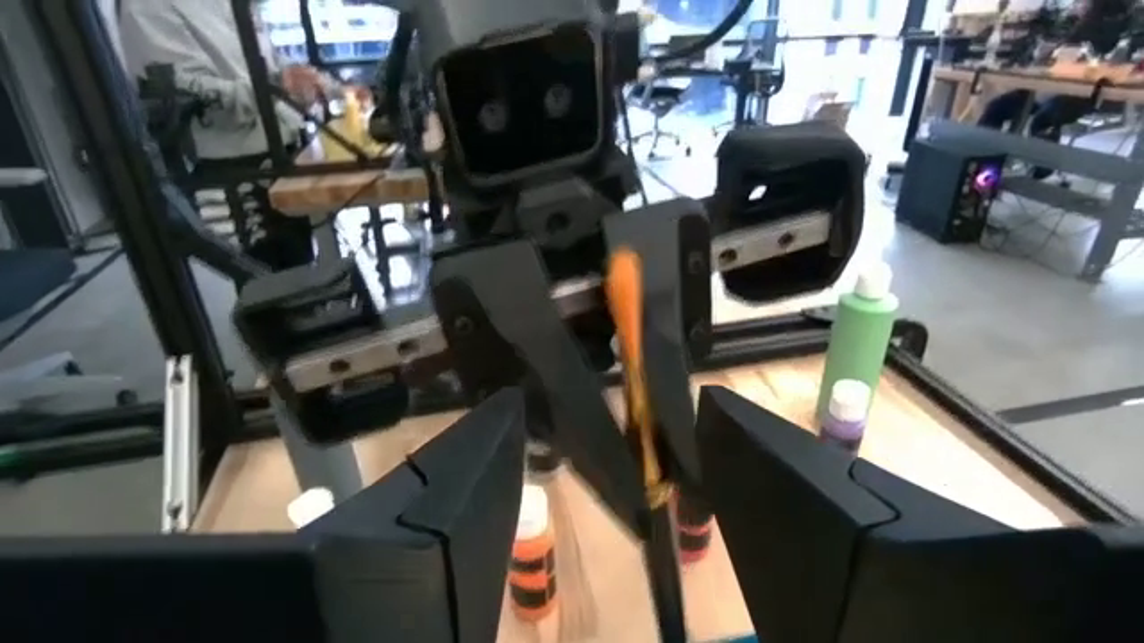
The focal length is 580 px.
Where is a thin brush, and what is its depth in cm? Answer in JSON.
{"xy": [626, 270], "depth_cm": 13.8}
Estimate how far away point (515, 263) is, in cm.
14.9
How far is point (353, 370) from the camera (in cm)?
16.9
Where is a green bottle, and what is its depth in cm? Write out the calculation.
Pixel: (867, 306)
Opposite edges: (831, 337), (885, 350)
Size in pixels = √((885 - 831)² + (350 - 337)²) = 56 px
True size ≈ 4.8 cm
Distance = focal length × true size / size in pixels = 580 × 4.8 / 56 = 49.7 cm
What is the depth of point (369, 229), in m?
2.741
